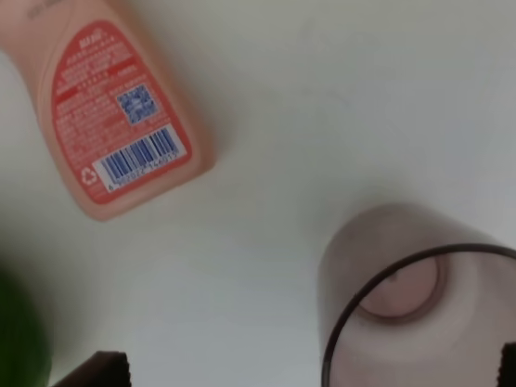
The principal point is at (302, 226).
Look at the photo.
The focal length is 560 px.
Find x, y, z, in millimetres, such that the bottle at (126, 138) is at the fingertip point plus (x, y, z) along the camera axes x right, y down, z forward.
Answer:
(-62, -59, 65)
